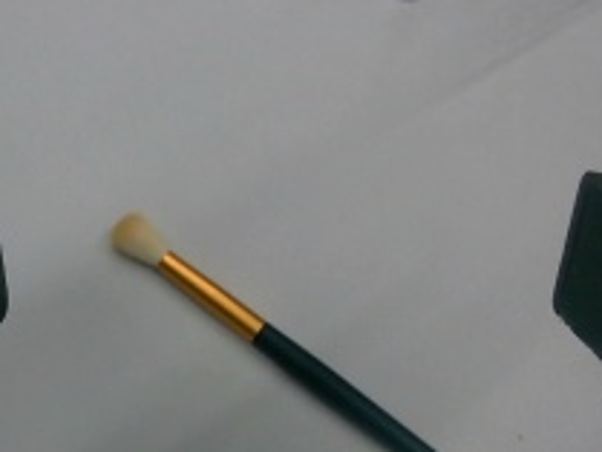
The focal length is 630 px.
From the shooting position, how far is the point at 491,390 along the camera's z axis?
0.189 m

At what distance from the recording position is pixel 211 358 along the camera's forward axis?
177mm

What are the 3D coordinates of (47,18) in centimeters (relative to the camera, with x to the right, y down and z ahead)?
(-9.7, -7.9, 22.9)

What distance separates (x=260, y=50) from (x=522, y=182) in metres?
0.108

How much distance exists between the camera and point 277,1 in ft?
0.845

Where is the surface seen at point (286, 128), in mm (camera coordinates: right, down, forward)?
(-6, -35, 224)

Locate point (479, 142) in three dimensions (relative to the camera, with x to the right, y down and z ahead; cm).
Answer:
(6.5, -3.1, 23.8)

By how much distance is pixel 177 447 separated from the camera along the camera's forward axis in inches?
6.40

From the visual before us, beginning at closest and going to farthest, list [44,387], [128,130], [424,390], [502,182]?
[44,387]
[424,390]
[128,130]
[502,182]

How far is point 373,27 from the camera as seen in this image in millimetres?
260

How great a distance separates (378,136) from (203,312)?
94 mm

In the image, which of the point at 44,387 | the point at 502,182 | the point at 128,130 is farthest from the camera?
the point at 502,182

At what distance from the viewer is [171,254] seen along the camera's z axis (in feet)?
0.607

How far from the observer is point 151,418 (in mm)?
165

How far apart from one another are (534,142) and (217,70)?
4.79 inches

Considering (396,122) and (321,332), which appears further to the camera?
(396,122)

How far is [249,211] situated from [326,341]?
4.9 cm

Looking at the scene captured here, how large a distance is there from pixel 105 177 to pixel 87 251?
0.028 m

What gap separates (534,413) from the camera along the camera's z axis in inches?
7.41

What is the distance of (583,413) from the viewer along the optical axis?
192mm

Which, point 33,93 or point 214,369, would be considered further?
point 33,93

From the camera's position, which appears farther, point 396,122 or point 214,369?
point 396,122

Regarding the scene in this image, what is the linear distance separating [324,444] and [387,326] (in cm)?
4.1
